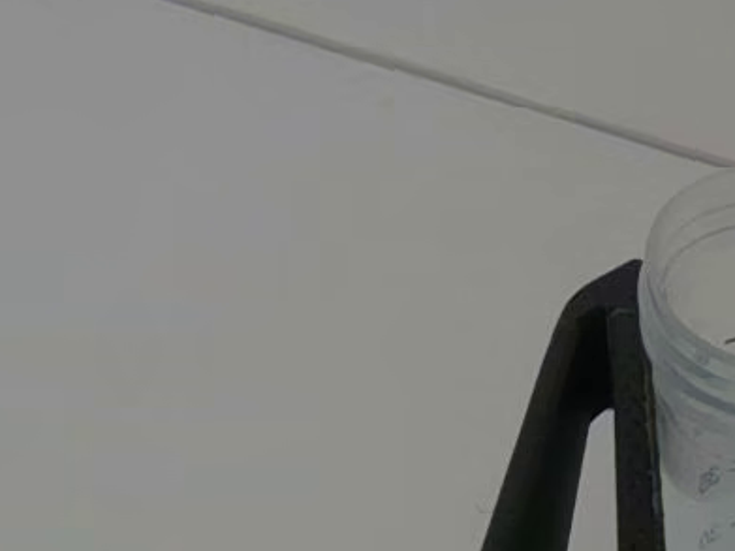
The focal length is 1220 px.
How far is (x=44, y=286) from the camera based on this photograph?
37.3cm

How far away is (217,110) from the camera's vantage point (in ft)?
1.331

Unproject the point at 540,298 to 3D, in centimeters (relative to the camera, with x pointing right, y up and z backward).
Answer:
(5.7, -0.7, -39.5)

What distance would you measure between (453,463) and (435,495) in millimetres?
12

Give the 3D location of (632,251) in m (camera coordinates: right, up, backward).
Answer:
(0.090, 0.009, -0.409)

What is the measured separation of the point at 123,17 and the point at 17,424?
13.5 centimetres

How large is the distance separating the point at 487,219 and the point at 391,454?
0.088 metres

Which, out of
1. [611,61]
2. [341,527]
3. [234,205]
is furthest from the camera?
[611,61]

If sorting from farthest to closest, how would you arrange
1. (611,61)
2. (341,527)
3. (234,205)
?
(611,61)
(234,205)
(341,527)

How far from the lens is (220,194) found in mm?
393

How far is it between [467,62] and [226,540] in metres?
0.182

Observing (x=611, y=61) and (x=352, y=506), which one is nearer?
(x=352, y=506)

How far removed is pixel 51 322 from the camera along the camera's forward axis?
0.369m

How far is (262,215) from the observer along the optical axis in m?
0.393

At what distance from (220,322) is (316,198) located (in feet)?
0.169

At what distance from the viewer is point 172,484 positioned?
352mm

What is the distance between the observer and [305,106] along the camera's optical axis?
411mm

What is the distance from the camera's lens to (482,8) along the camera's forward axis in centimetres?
44.0

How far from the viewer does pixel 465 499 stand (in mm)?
361

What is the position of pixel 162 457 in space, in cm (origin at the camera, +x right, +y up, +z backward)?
(-5.3, -5.1, -35.5)

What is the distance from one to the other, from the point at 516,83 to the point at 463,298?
86mm

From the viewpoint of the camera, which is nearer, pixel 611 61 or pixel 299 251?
pixel 299 251
